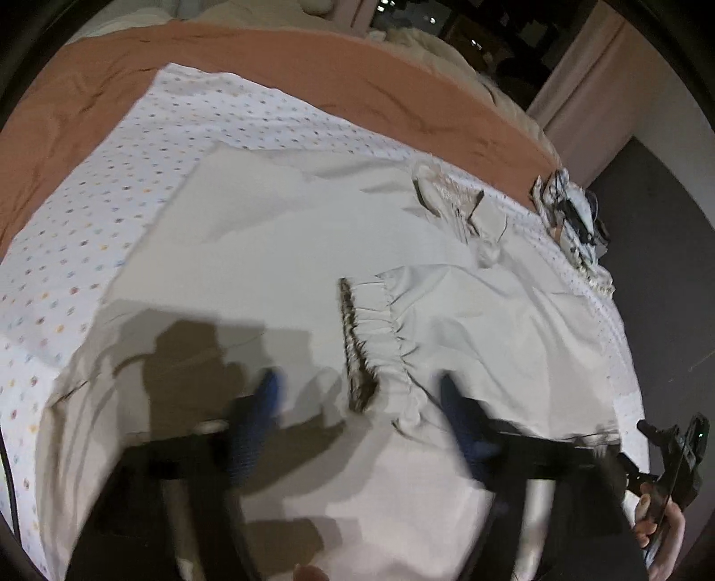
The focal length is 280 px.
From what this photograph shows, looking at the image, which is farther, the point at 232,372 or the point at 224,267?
the point at 224,267

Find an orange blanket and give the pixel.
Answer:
(267, 58)

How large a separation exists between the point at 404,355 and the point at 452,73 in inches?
26.29

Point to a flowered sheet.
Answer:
(111, 188)

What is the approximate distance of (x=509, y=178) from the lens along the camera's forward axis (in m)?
0.59

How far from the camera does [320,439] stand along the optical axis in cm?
16.7

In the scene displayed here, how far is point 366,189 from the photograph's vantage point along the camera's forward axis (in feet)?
1.07

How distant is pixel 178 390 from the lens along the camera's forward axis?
0.473 feet

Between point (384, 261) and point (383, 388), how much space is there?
132mm

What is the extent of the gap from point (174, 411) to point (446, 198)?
1.433 ft

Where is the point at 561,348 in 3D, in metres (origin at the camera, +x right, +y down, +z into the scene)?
(0.295, 0.068, 0.311)

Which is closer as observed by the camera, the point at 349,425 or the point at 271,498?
the point at 271,498

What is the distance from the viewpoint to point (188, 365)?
6.12 inches

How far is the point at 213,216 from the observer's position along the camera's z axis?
0.726 feet

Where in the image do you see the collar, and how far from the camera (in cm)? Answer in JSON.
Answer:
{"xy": [452, 201], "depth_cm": 40.3}

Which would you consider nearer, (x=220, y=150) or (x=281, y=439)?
(x=281, y=439)

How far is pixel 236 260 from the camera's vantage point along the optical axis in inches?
8.24

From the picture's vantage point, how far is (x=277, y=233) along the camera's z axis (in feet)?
0.79

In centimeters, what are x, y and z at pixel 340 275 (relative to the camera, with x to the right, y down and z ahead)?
(-1.4, -2.4, 24.3)

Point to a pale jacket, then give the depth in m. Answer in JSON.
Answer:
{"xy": [291, 250], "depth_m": 0.236}

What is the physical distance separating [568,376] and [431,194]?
324 millimetres
